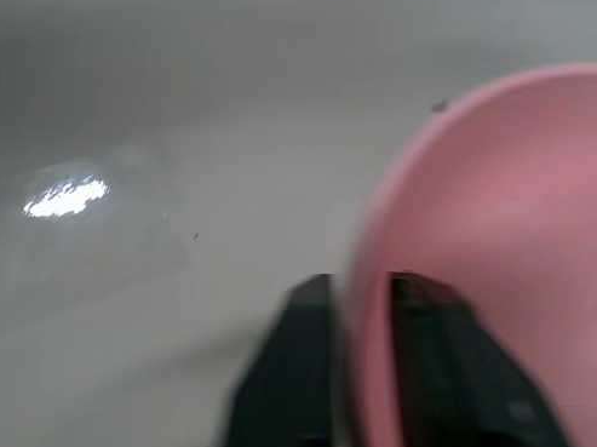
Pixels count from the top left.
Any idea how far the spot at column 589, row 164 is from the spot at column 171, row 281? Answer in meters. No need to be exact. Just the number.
0.12
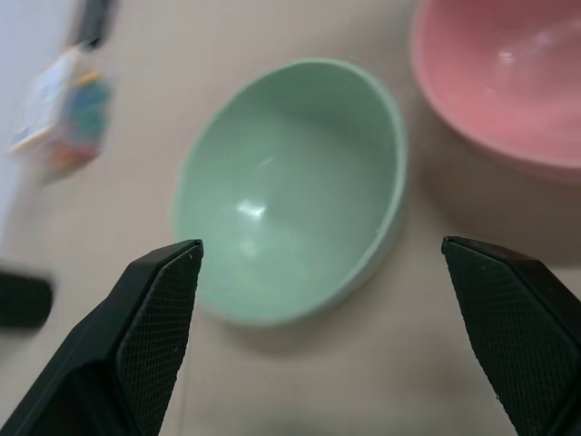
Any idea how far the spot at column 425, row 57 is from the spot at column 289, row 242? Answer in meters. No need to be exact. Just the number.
0.12
